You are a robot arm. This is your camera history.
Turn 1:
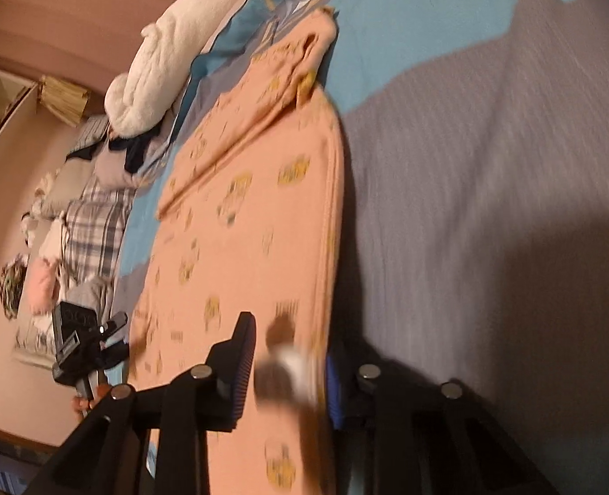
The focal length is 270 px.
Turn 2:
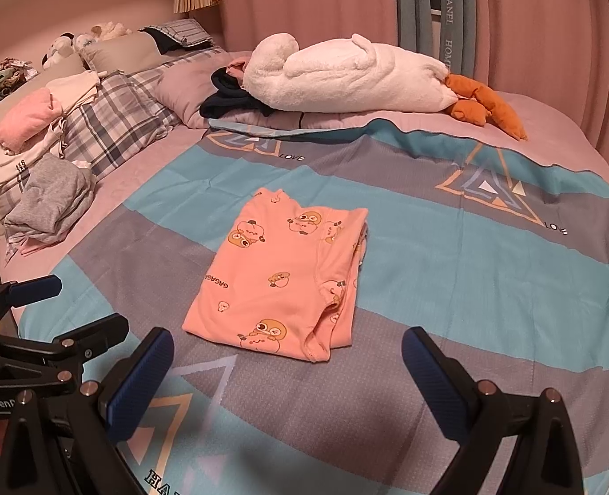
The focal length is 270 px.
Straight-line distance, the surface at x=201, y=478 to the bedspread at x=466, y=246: 43 centimeters.
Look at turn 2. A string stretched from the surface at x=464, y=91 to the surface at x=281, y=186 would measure 57 centimeters.
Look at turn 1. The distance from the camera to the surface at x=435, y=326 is 8 centimeters.
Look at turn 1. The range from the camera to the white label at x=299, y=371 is 11 centimeters.
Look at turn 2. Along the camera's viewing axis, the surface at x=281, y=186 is 48 centimeters out.
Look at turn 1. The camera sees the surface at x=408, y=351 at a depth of 9 centimeters.
